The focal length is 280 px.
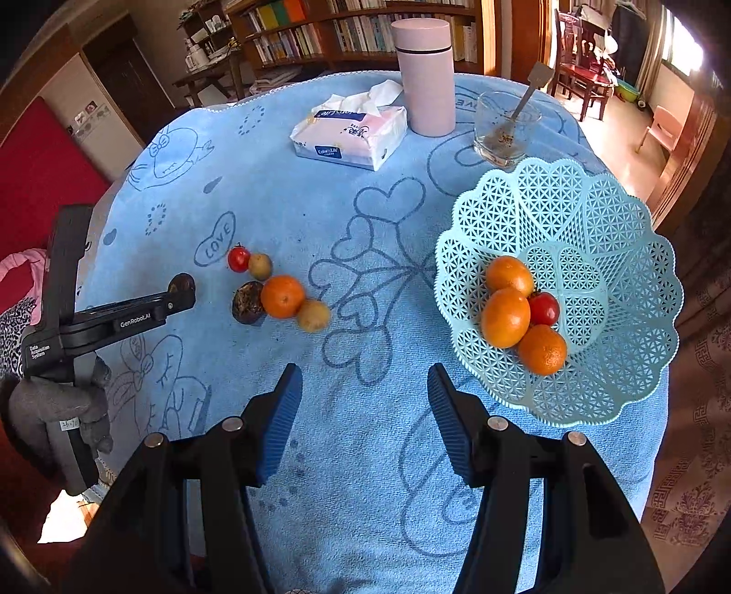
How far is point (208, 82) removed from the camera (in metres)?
1.913

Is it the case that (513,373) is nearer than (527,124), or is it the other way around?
(513,373)

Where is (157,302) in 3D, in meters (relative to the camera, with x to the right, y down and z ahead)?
(-0.145, 0.002, 0.161)

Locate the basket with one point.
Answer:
[608, 220]

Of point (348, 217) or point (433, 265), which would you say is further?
point (348, 217)

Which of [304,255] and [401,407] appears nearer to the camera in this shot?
[401,407]

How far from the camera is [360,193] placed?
28.5cm

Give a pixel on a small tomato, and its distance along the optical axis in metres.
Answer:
(544, 309), 0.176 metres

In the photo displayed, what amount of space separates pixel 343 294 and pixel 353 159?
0.161m

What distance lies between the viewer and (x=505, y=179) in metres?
0.203

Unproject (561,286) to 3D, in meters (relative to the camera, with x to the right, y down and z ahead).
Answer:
(0.170, -0.012, 0.197)

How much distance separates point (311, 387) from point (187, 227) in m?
0.294

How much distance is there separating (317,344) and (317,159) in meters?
0.234

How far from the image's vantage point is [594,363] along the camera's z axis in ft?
0.526

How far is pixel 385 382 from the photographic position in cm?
20.9

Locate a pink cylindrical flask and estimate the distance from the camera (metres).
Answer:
[426,78], 0.234 metres

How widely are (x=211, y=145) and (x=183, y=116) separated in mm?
114

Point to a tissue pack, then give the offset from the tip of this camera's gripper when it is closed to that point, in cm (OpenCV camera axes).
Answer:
(350, 133), offset (-1.4, -22.0, 14.1)

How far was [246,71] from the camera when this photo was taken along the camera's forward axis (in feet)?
4.673

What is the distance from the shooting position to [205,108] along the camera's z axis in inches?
16.78

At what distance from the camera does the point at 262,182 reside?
33.3 centimetres

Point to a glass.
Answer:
(503, 130)
